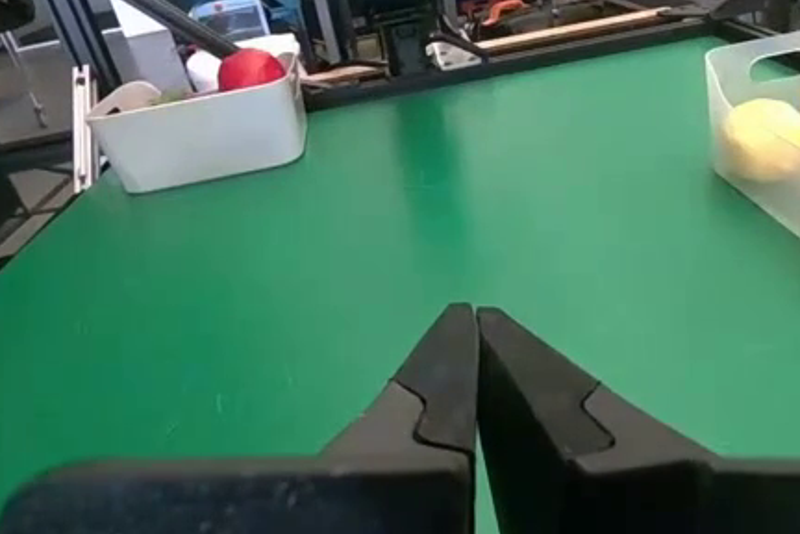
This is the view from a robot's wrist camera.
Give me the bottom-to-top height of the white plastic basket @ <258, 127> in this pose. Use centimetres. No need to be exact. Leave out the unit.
7
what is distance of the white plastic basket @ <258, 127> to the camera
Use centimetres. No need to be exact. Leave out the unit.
55
